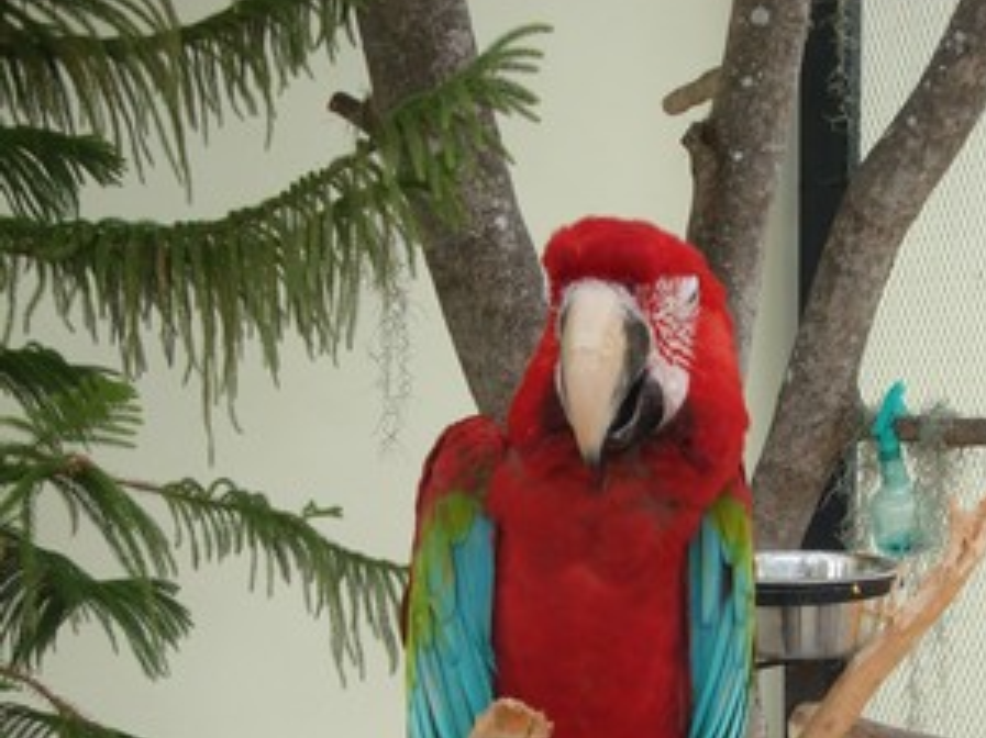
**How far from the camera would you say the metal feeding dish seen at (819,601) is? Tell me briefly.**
Around 1.98 metres.

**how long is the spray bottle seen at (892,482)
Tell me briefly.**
0.19 metres end to end.

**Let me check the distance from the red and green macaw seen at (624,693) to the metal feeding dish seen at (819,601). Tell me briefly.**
0.69 metres

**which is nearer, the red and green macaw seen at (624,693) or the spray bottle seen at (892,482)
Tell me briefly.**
The red and green macaw, I think.

